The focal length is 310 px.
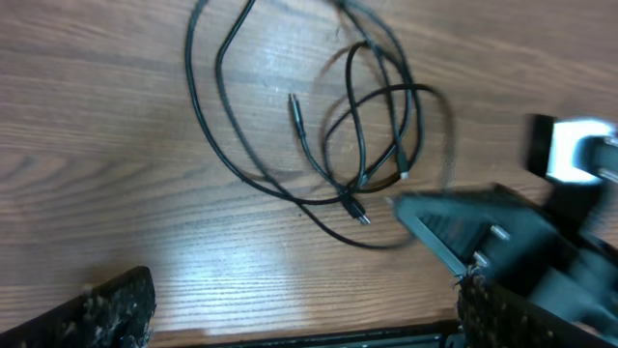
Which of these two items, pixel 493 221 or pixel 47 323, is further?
pixel 493 221

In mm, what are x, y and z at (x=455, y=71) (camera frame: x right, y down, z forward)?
(160, -114, 344)

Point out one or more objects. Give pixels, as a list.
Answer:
- cables (343, 196)

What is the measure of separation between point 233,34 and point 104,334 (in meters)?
0.259

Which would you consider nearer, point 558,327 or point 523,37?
point 558,327

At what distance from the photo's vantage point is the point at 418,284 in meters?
0.410

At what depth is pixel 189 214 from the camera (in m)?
0.309

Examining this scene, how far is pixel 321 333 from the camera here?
389mm

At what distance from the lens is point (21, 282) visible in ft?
0.937

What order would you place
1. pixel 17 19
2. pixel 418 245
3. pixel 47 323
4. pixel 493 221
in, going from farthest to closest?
1. pixel 418 245
2. pixel 17 19
3. pixel 493 221
4. pixel 47 323

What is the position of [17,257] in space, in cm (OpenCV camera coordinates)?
(-26.2, 7.5, 27.9)

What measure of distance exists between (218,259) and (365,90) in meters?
0.233

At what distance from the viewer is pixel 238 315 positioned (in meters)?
0.353

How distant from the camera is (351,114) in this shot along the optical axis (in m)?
0.325

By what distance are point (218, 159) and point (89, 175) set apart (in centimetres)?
11.3

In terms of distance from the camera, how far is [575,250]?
6.79 inches

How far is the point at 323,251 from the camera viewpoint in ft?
1.180

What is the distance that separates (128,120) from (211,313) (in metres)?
0.218
